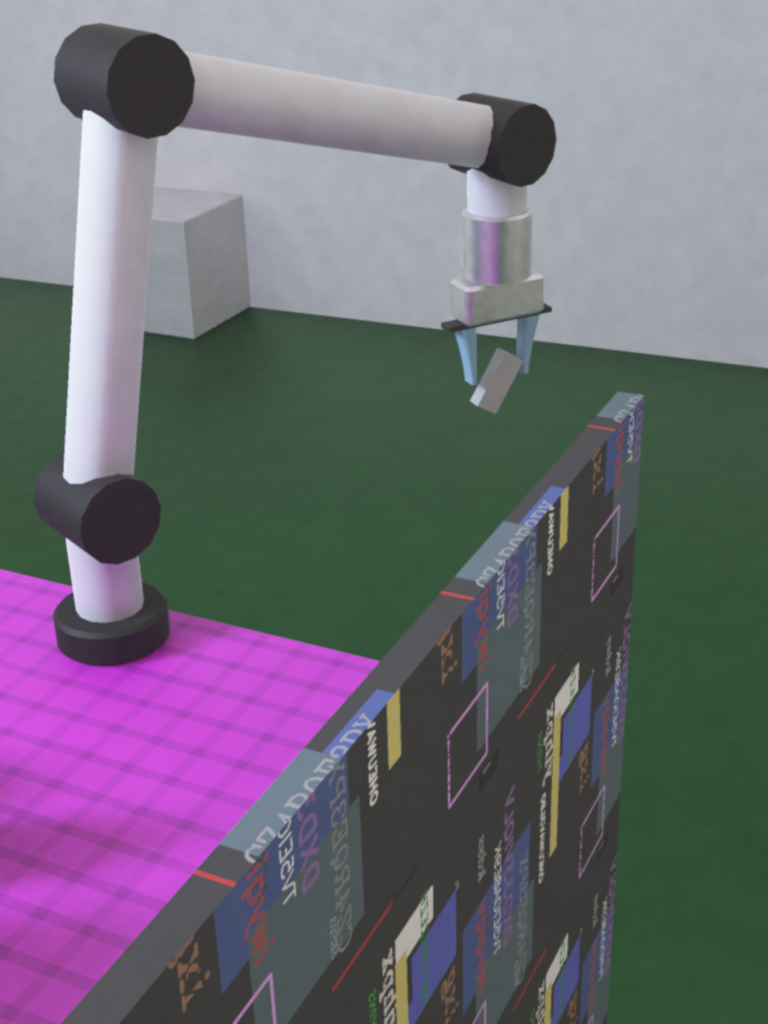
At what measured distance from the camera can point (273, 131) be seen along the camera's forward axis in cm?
121.4

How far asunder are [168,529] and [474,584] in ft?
7.096

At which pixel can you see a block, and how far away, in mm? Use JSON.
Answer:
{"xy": [496, 380], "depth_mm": 1517}

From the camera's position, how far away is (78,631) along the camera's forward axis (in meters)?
1.260

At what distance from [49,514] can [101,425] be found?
0.102 metres

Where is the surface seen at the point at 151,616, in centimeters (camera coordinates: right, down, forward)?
(-20.9, 9.4, 127.9)

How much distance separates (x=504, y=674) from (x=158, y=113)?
539 mm

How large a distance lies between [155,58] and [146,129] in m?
0.054

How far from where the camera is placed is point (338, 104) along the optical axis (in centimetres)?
123.8

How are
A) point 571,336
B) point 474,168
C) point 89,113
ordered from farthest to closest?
point 571,336, point 474,168, point 89,113

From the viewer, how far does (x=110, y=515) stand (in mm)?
1214

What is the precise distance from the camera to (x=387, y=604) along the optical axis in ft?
8.611

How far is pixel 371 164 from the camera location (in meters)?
3.836

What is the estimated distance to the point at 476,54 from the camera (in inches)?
141.39

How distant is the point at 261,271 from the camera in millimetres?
4118

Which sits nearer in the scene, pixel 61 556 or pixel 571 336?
pixel 61 556

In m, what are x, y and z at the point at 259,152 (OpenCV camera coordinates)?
(-0.346, -0.999, 3.956)

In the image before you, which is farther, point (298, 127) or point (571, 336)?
point (571, 336)
